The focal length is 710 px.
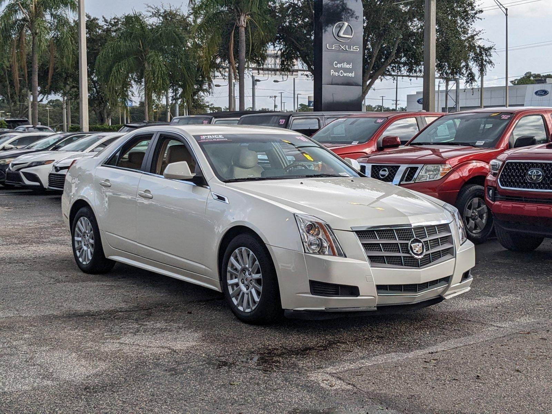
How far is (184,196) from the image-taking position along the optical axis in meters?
6.17

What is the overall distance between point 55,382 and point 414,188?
232 inches

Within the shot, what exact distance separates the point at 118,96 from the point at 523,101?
5797cm

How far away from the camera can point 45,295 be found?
6.62 metres

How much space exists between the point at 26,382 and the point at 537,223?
17.9 feet

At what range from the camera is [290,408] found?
3.90 m

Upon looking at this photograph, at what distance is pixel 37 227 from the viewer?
11.2m

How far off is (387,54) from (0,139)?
73.4ft

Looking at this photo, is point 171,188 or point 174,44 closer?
point 171,188

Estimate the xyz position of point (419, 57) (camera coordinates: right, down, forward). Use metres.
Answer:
(7.68, -7.97, 38.00)

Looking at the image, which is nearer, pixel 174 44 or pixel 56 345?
pixel 56 345

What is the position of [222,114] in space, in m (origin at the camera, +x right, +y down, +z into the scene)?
(-1.54, -2.65, 20.39)

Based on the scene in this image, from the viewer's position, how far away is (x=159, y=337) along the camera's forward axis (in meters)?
5.25

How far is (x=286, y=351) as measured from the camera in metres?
4.92

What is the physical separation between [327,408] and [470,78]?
3920 cm

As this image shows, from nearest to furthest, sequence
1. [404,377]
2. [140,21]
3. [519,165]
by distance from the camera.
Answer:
[404,377] < [519,165] < [140,21]

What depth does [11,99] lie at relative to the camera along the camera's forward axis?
67.2 metres

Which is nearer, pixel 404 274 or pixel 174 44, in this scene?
pixel 404 274

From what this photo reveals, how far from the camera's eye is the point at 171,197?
6.32 meters

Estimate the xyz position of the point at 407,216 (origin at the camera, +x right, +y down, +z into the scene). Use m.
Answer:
(0.99, 0.07, 5.36)

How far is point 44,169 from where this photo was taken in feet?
52.5

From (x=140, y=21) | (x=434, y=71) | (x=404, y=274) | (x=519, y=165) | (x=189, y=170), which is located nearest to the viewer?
(x=404, y=274)

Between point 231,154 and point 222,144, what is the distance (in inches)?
6.0
